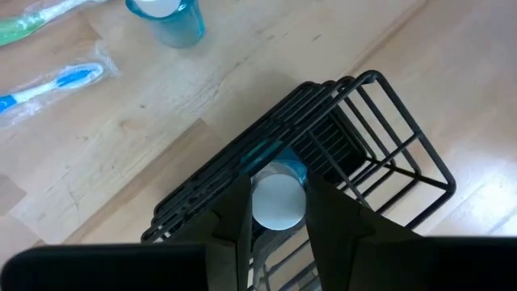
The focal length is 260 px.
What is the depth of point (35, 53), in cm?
18.5
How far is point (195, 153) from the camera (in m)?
0.209
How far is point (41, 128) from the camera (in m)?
0.193
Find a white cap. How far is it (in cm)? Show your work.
Position in the image: (279, 192)
Opposite edges: (279, 174), (279, 229)
Apparent size = 229 − 174 = 55 px
Real size ≈ 2.2 cm
Depth = focal length × real size / apparent size = 260 × 2.2 / 55 = 10.4 cm
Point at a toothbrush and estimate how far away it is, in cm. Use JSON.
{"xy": [77, 75], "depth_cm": 18.5}
